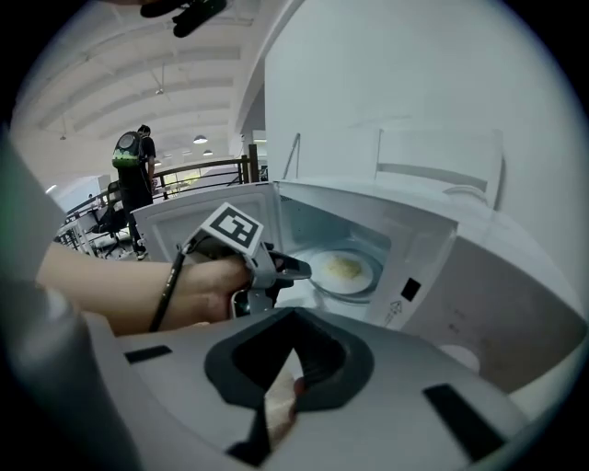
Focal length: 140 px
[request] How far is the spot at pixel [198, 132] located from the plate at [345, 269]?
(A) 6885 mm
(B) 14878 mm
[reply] A
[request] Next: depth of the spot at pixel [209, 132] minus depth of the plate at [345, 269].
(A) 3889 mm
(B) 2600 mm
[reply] A
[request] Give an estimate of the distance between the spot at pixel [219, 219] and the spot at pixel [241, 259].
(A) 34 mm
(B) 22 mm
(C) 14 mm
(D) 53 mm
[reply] D
